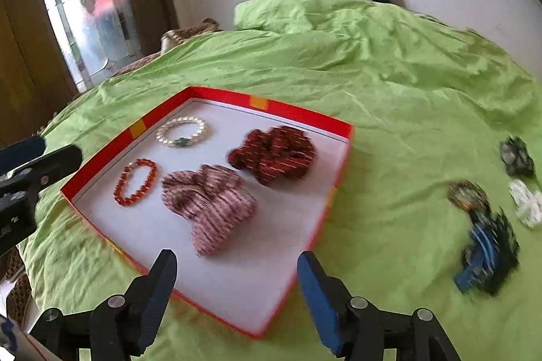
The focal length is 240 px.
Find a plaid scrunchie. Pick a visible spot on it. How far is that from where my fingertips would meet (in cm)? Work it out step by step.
Where the fingertips would meet: pixel (238, 258), depth ≈ 12.9 cm
Plaid scrunchie: pixel (212, 201), depth ≈ 20.6 cm
Ahead = object depth - fingertip depth = 20.6 - 12.9 = 7.7 cm
Right of the fingertips ≈ -2.1 cm
Down from the fingertips ≈ -2.8 cm
Distance = √(ahead² + right² + down²) = √(7.7² + (-2.1)² + (-2.8)²) = 8.5 cm
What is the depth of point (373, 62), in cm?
41.0
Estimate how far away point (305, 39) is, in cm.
44.2
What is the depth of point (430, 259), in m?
0.17
